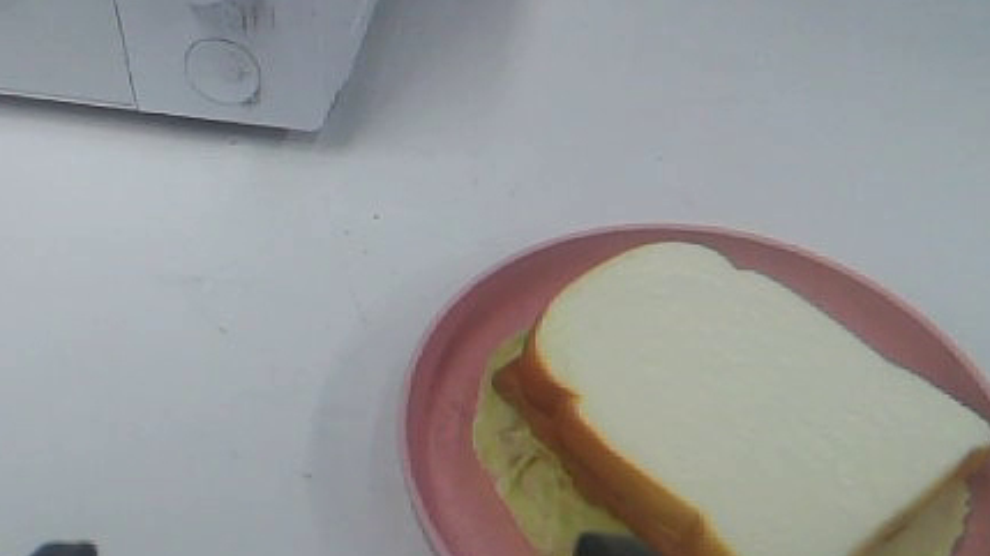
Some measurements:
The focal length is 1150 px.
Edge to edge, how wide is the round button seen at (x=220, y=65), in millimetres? around 35mm
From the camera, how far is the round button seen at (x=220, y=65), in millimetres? around 523mm
